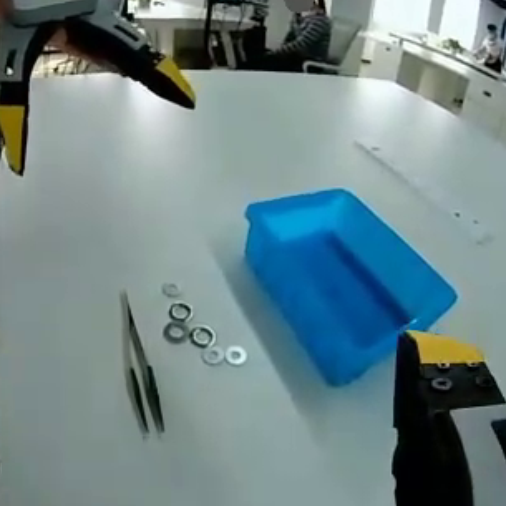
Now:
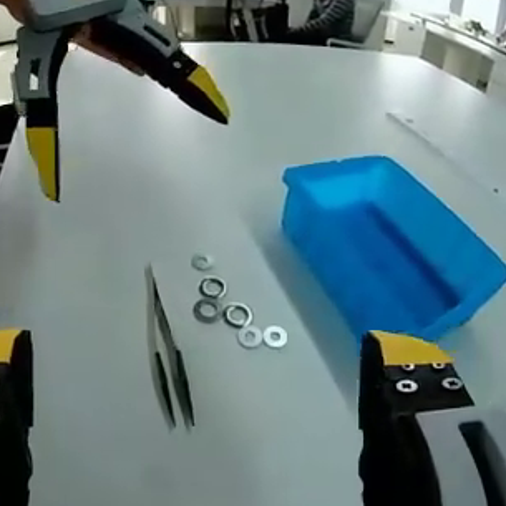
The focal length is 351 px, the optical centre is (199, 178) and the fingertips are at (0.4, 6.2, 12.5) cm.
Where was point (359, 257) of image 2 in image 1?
[314, 285]
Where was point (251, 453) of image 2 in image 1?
[215, 459]
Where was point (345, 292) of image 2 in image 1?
[301, 316]
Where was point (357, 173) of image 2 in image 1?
[317, 206]
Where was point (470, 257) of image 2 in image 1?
[420, 283]
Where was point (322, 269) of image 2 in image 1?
[280, 296]
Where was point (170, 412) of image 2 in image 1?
[143, 422]
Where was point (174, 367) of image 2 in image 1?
[146, 382]
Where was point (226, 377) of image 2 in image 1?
[192, 391]
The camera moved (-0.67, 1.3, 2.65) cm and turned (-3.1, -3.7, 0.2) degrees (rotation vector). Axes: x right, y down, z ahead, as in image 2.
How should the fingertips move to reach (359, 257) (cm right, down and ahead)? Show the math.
Same point in image 1: (314, 285)
Lens distortion: too large to triangulate
Estimated depth ≈ 19.6 cm
Right of the camera ≈ 9.8 cm
Down from the camera ≈ 4.9 cm
Offset = (right, down, depth) − fingertips = (9.8, 4.9, 19.6) − (0.4, 6.2, 12.5) = (9.4, -1.3, 7.1) cm
If I closed now, would that point be between the fingertips? no
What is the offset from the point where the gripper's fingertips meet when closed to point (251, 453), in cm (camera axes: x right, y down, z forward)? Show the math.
Same point in image 1: (215, 459)
Lens distortion: too large to triangulate
Estimated depth ≈ 13.9 cm
Right of the camera ≈ 2.7 cm
Down from the camera ≈ 14.2 cm
Offset = (right, down, depth) − fingertips = (2.7, 14.2, 13.9) − (0.4, 6.2, 12.5) = (2.3, 8.0, 1.4) cm
If I closed now, would that point be between the fingertips? no
